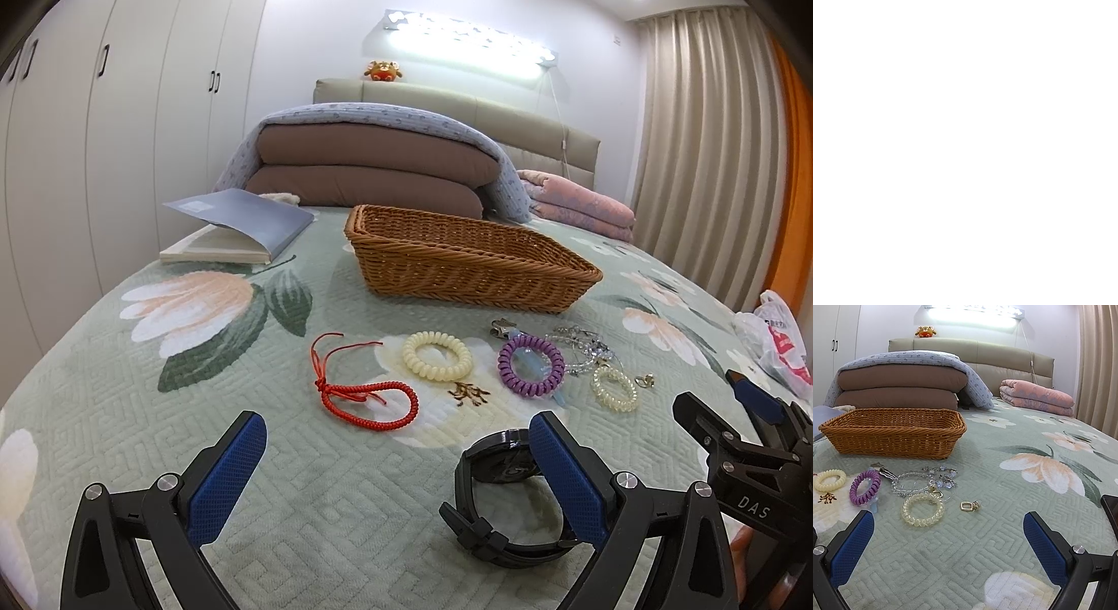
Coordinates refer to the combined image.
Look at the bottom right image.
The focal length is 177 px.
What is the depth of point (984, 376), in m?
1.655
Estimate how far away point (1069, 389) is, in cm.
183.4
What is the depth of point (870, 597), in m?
0.098
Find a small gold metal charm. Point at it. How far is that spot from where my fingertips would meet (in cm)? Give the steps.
Where the fingertips would meet: at (951, 510), depth ≈ 12.9 cm
Small gold metal charm: at (970, 505), depth ≈ 21.2 cm
Ahead = object depth − fingertip depth = 21.2 − 12.9 = 8.3 cm
Right of the fingertips ≈ 2.4 cm
Down from the fingertips ≈ 1.9 cm
Total distance = √(ahead² + right² + down²) = √(8.3² + 2.4² + 1.9²) = 8.8 cm
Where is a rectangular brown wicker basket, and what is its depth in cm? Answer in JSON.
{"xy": [893, 436], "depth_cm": 28.0}
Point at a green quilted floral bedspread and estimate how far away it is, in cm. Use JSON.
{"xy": [950, 557], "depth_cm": 14.4}
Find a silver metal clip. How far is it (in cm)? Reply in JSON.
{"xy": [884, 469], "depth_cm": 25.7}
